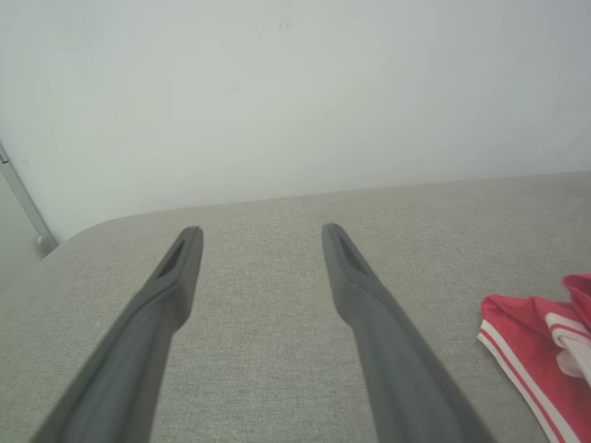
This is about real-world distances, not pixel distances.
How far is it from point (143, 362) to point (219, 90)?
0.592 meters

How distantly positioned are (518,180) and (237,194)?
20.26 inches

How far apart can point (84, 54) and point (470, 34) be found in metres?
0.715

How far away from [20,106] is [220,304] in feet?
2.251

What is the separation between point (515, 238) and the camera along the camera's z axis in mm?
319

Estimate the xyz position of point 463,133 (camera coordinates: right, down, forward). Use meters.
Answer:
(0.338, -0.178, 0.610)

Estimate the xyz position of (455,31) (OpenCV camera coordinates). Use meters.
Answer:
(0.280, -0.333, 0.519)

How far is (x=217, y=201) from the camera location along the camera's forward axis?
69.3 cm

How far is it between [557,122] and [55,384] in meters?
0.871

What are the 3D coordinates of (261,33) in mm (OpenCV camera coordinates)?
(-59, -337, 521)

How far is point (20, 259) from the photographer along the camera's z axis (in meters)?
0.677

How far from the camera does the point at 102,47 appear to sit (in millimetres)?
531

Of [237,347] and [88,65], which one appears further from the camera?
[88,65]

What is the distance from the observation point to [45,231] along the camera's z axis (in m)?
0.748

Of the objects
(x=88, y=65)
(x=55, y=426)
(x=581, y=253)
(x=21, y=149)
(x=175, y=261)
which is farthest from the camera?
(x=21, y=149)

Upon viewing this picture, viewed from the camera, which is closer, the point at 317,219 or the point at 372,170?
the point at 317,219

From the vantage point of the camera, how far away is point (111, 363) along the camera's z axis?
0.061 m

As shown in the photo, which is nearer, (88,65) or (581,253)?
(581,253)

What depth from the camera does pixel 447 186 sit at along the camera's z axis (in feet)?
1.483

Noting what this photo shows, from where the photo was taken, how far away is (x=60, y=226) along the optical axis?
2.470 feet

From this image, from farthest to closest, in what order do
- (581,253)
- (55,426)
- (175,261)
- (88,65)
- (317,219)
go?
(88,65)
(317,219)
(581,253)
(175,261)
(55,426)

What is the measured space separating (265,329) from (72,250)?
35.6cm

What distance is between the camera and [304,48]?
0.532 metres
